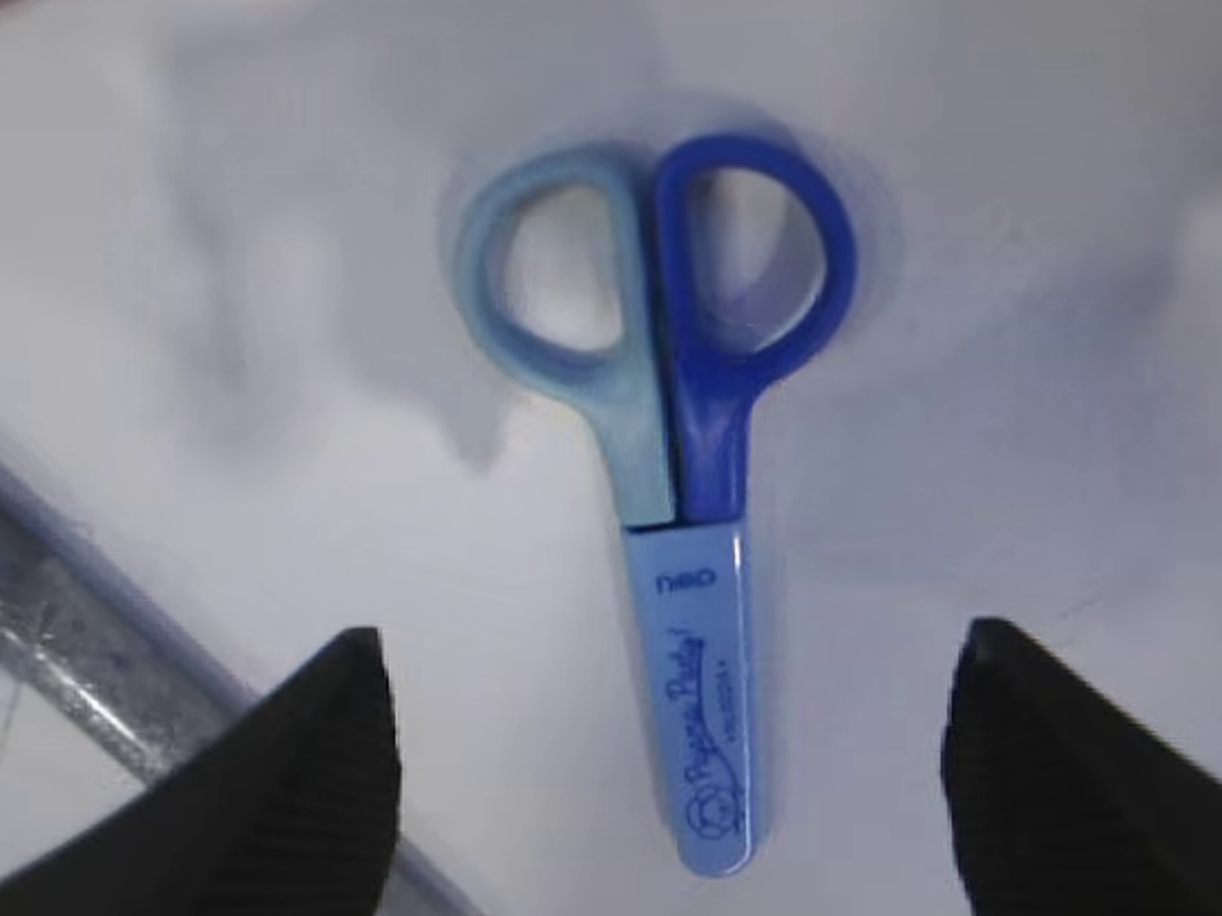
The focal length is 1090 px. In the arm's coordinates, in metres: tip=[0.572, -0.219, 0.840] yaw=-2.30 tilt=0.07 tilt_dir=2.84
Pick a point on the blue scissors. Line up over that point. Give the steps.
Blue scissors: at (675, 492)
Spot straight below the gripper: (656, 481)
Error right in the image ≈ 0.003 m
Error up in the image ≈ -0.003 m
Image right, in the arm's axes = (cos(yaw), sin(yaw)) = (cos(-2.30), sin(-2.30)) = (-0.666, -0.746)
Image up, in the arm's axes = (-sin(yaw), cos(yaw)) = (0.746, -0.666)
Move = error right × image right + error up × image up = 0.003 × (-0.666, -0.746) + (-0.003) × (0.746, -0.666) = (-0.004, 0.000) m
Target = tip + move = (0.572, -0.219) + (-0.004, 0.000) = (0.568, -0.219) m
Distance to move = √((-0.004)² + 0.000²) = 0.004 m
Lined up to begin with (within 0.02 m)? 0.004 < 0.02, so yes
